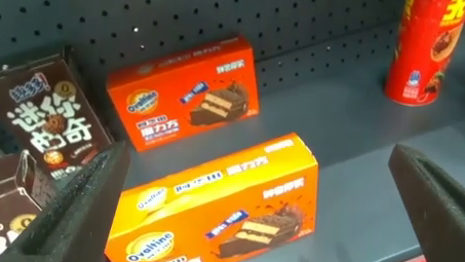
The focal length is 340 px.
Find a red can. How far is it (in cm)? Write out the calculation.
Pixel: (436, 5)
Endpoints: (398, 33), (454, 47)
Size in pixels = √((454 − 398)² + (47 − 33)²) = 58 px
Actual size ≈ 6.3 cm
Distance from the camera = focal length × actual size / size in pixels = 340 × 6.3 / 58 = 36.9 cm
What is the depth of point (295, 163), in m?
0.261
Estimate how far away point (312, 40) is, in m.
0.460
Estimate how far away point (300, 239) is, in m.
0.331
